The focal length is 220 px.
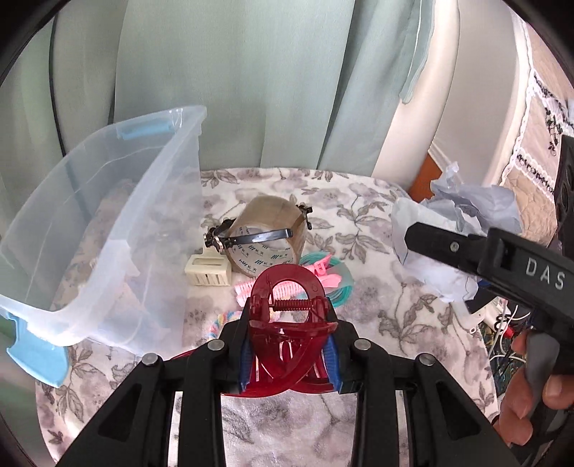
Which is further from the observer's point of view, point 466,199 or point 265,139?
point 265,139

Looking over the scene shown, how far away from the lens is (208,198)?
0.349 metres

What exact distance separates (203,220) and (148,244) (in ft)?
0.657

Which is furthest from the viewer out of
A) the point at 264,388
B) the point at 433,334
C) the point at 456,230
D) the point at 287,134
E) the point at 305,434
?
the point at 287,134

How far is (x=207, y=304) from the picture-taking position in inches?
9.17

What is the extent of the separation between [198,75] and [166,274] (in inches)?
10.57

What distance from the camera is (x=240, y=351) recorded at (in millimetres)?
77

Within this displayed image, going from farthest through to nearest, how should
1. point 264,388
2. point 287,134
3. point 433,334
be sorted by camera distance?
point 287,134 > point 433,334 > point 264,388

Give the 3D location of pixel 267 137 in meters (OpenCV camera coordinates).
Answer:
(-0.030, -0.177, 0.329)

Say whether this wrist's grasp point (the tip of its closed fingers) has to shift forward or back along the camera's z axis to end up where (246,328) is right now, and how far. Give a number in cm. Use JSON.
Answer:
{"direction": "back", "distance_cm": 3.9}

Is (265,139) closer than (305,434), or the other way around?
(305,434)

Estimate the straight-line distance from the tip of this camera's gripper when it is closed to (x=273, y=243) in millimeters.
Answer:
84

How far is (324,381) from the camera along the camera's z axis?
89 mm

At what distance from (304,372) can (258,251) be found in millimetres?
146

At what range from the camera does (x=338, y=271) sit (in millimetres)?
242

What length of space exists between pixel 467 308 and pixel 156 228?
366 millimetres

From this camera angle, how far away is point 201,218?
31.4 centimetres

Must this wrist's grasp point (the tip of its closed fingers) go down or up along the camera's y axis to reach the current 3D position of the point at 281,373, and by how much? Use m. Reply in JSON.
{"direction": "down", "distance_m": 0.022}

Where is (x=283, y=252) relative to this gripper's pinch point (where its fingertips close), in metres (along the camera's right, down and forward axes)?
(-0.002, -0.029, 0.082)

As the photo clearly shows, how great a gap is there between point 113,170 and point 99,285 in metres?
0.309

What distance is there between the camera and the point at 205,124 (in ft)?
0.973

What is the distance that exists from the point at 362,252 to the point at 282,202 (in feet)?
0.463

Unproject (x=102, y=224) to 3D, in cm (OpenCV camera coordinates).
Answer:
(-32.5, -3.8, 28.8)

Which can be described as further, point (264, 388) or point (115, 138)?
point (115, 138)

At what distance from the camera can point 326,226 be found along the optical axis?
1.068ft

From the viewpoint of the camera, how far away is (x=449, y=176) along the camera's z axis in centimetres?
11.6

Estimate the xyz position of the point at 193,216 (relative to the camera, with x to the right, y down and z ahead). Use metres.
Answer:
(-0.122, -0.038, 0.270)
